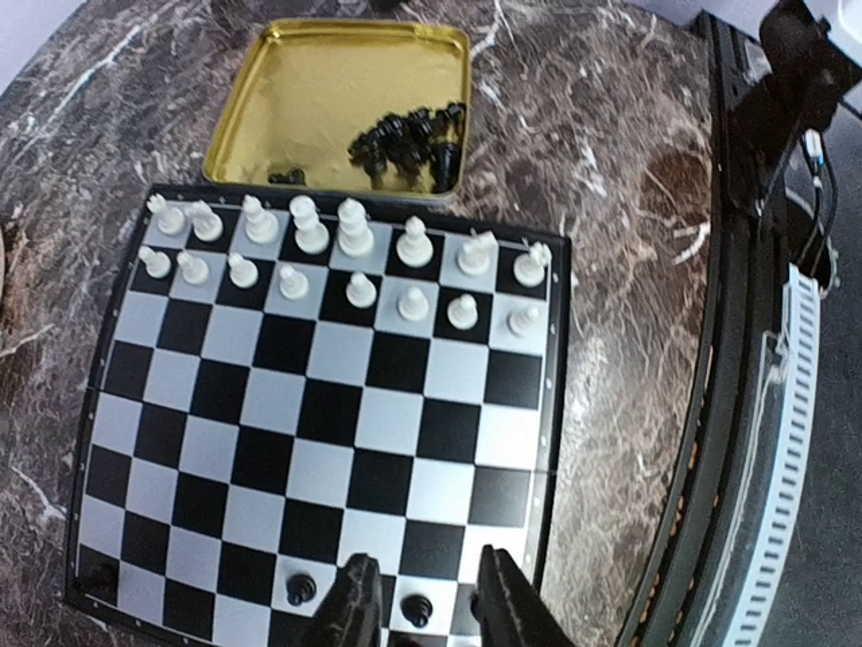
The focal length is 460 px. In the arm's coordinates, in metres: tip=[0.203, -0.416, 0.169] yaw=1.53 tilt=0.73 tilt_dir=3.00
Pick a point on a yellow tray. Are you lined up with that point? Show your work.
Yellow tray: pixel (318, 81)
Spot straight below the gripper: (405, 514)
Offset right in the image: about -0.064 m
Offset up in the image: about 0.299 m
Image right, in the arm's axes = (cos(yaw), sin(yaw)) = (cos(1.53), sin(1.53)) = (0.041, 0.999)
Image up, in the arm's axes = (-sin(yaw), cos(yaw)) = (-0.999, 0.041)
Move = offset right * image right + offset up * image up = -0.064 * (0.041, 0.999) + 0.299 * (-0.999, 0.041) = (-0.301, -0.052) m
Goal = tip + move = (0.203, -0.416) + (-0.301, -0.052) = (-0.098, -0.468) m
Distance to move = sqrt((-0.301)^2 + (-0.052)^2) = 0.305 m
Lined up (within 0.02 m)? 0.305 >= 0.02, so no
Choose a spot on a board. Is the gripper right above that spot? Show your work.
Board: pixel (271, 437)
Spot straight below the gripper: (405, 514)
Offset right in the image: about -0.070 m
Offset up in the image: about 0.039 m
Image right, in the arm's axes = (cos(yaw), sin(yaw)) = (cos(1.53), sin(1.53)) = (0.041, 0.999)
Image up, in the arm's axes = (-sin(yaw), cos(yaw)) = (-0.999, 0.041)
Move = offset right * image right + offset up * image up = -0.070 * (0.041, 0.999) + 0.039 * (-0.999, 0.041) = (-0.042, -0.068) m
Goal = tip + move = (0.203, -0.416) + (-0.042, -0.068) = (0.161, -0.484) m
Distance to move = sqrt((-0.042)^2 + (-0.068)^2) = 0.080 m
Lined up (within 0.02 m)? 0.080 >= 0.02, so no
